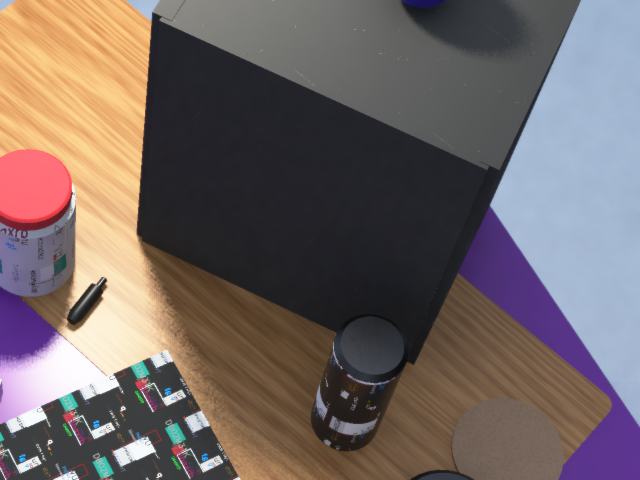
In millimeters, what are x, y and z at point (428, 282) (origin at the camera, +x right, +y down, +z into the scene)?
(78, 31, 1137)

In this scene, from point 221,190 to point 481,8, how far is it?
0.236 m

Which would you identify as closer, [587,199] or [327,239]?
[327,239]

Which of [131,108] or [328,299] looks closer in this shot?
[328,299]

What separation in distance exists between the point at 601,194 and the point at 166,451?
128.5cm

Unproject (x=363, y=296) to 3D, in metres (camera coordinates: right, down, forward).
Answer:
(0.033, 0.043, 1.192)

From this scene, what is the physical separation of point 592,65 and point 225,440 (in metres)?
1.402

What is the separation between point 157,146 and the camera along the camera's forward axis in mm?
1147

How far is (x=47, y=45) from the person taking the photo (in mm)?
1354

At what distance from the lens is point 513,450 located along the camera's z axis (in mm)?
1221

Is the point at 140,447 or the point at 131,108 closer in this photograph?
the point at 140,447

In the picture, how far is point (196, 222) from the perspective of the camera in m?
1.211

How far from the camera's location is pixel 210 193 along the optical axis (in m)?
1.168

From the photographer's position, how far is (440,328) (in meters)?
1.270

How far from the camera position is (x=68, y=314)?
48.11 inches

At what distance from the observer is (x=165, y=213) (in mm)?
1220

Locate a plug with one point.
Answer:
(86,302)

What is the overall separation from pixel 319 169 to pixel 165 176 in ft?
0.489
